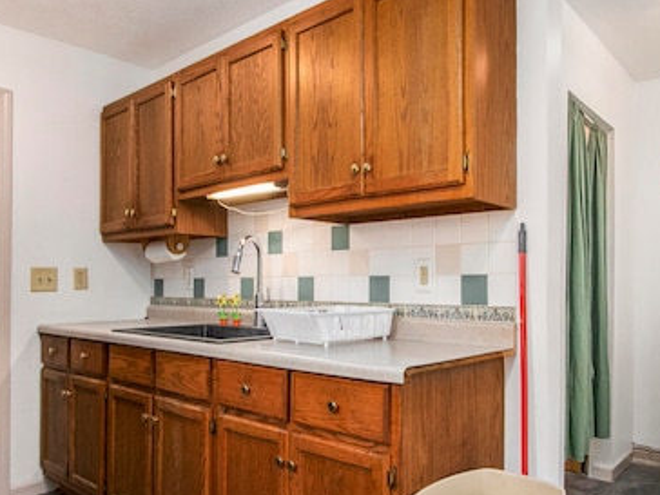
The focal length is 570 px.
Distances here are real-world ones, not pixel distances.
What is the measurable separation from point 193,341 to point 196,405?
235 millimetres

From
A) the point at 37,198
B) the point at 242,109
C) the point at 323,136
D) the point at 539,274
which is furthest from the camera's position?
the point at 37,198

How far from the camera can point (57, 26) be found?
10.3 ft

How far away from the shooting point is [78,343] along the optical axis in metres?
2.75

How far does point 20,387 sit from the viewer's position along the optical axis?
3.05m

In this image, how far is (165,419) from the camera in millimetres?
2175

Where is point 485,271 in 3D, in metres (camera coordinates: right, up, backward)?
(0.56, -0.09, -1.98)

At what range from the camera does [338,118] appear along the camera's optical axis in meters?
2.10

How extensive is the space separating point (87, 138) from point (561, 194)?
2649 mm

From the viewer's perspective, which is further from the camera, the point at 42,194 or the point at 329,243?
the point at 42,194

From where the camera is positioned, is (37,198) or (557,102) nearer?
(557,102)

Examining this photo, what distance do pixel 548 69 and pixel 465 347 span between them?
3.16 feet

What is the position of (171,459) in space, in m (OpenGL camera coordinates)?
(-0.59, -0.80, -2.13)

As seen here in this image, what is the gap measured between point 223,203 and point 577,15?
1979 mm

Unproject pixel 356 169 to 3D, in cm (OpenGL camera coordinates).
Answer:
(10, 27, -200)

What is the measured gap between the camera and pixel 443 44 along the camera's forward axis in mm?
1801

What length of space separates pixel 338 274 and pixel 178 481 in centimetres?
104

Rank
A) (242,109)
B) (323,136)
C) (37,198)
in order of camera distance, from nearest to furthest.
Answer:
(323,136) → (242,109) → (37,198)

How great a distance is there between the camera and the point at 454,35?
5.78 ft

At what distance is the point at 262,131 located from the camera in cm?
244

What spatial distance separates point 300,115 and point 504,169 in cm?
83

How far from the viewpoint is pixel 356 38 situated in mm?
2054

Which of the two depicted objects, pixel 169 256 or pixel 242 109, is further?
pixel 169 256
